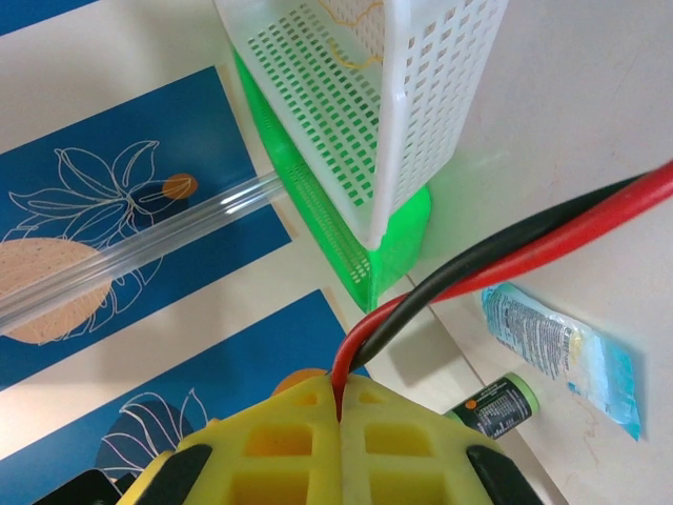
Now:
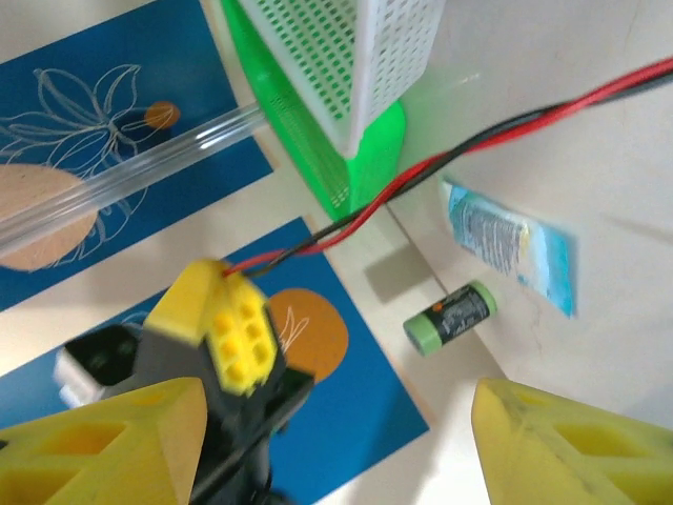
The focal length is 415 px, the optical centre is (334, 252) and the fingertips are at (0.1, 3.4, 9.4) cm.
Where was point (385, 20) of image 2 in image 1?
[411, 117]
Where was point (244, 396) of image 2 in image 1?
out of view
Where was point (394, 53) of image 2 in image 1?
[421, 145]
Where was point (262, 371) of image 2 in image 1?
out of view
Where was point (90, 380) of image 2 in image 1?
out of view
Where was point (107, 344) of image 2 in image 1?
[79, 499]
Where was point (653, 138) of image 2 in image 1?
out of view
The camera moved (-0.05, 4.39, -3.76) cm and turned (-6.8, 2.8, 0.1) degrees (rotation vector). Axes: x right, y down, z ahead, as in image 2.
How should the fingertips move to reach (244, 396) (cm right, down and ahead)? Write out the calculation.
In image 1: out of view, so can't triangulate
Estimated depth ≈ 19.3 cm
Right of the camera = (x - centre x) × depth / focal length = (244 - 334) × 19.3 / 415 = -4.2 cm
Down from the camera = (y - centre y) × depth / focal length = (396 - 252) × 19.3 / 415 = 6.7 cm
From the fingertips = (right, down, depth) - fingertips = (-4.2, 6.7, 19.3) - (0.1, 3.4, 9.4) = (-4.3, 3.3, 9.9) cm
If I closed now, would that point be between the fingertips? no
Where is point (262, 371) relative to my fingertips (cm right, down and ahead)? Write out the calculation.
In image 1: out of view, so can't triangulate
Estimated depth ≈ 20.5 cm
Right of the camera = (x - centre x) × depth / focal length = (262 - 334) × 20.5 / 415 = -3.6 cm
Down from the camera = (y - centre y) × depth / focal length = (371 - 252) × 20.5 / 415 = 5.9 cm
From the fingertips = (right, down, depth) - fingertips = (-3.6, 5.9, 20.5) - (0.1, 3.4, 9.4) = (-3.7, 2.5, 11.1) cm
If I closed now, would that point be between the fingertips? no
